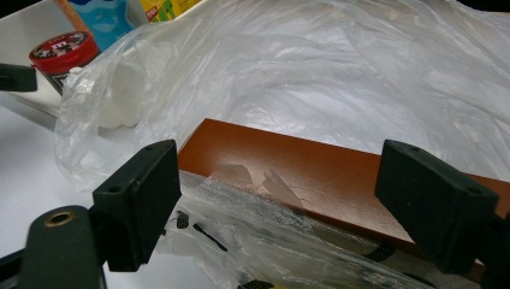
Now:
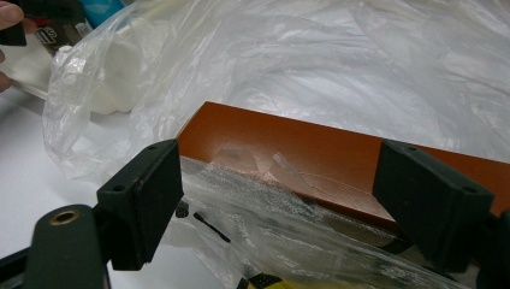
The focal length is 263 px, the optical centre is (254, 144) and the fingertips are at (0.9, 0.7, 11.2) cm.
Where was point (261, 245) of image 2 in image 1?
[255, 253]
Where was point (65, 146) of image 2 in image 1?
[74, 160]
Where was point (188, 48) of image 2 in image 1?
[189, 67]
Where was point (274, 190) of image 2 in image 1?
[267, 203]
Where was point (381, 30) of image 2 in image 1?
[372, 48]
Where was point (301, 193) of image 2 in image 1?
[292, 205]
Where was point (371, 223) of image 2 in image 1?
[356, 233]
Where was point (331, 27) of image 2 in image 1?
[325, 44]
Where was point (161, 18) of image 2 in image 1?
[164, 40]
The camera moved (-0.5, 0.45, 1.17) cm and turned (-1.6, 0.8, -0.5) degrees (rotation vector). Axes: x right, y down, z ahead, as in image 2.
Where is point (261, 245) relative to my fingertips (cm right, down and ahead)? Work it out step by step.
Same point in image 1: (255, 253)
Lens distortion: small
Without the rotation = (255, 253) rotated by (1.6, -0.8, 0.5) degrees = (250, 244)
Parallax in x = 250 − 261 = -11 px
Pixels from centre = 250 − 254 = -4 px
Depth = (focal length × move right − pixels from centre × move ahead) / parallax = (263 × (-0.5) − (-4) × 1.17) / (-11) = (-131.5 − (-4.68)) / (-11) = -126.82 / (-11) = 11.5 cm
Right of the camera = (x − centre x) × depth / focal length = (261 − 254) × 11.5 / 263 = 0.3 cm
Down from the camera = (y − centre y) × depth / focal length = (245 − 144) × 11.5 / 263 = 4.4 cm
From the fingertips = (right, down, depth) − fingertips = (0.3, 4.4, 11.5) − (0.9, 0.7, 11.2) = (-0.6, 3.7, 0.3) cm
Between the fingers? no
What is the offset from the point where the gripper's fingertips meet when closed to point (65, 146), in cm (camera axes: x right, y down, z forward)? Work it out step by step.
Same point in image 1: (74, 160)
Lens distortion: small
Without the rotation = (74, 160) rotated by (1.6, -0.8, 0.5) degrees = (69, 151)
Parallax in y = 151 − 146 = 5 px, too small to triangulate
Depth by eye ≈ 19.3 cm
Right of the camera ≈ -14.1 cm
Down from the camera ≈ 0.1 cm
From the fingertips = (right, down, depth) − fingertips = (-14.1, 0.1, 19.3) − (0.9, 0.7, 11.2) = (-15.0, -0.6, 8.1) cm
Between the fingers? no
